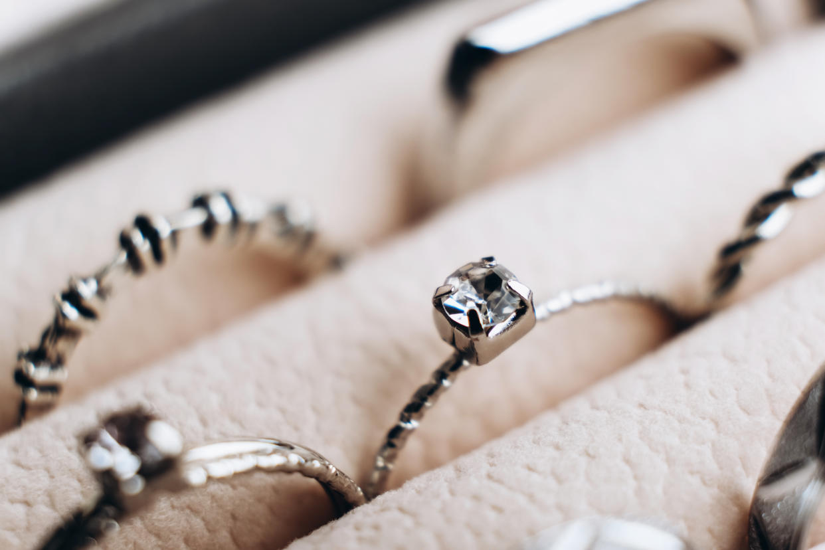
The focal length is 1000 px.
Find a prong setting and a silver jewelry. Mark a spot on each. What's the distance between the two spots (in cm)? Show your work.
Prong setting: at (483, 310), depth ≈ 4.7 cm
Silver jewelry: at (150, 256), depth ≈ 5.7 cm
Gap across the image ≈ 1.8 cm
Depth gap = 5.7 - 4.7 = 1.0 cm
Straight-line distance = sqrt(gap across the image^2 + depth gap^2) = sqrt(1.8^2 + 1.0^2) = 2.1 cm
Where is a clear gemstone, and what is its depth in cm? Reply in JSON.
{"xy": [481, 294], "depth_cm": 4.8}
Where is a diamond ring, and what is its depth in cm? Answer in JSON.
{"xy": [488, 333], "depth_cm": 4.7}
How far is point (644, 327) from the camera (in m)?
0.057
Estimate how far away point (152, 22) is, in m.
0.075
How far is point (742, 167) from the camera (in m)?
0.062
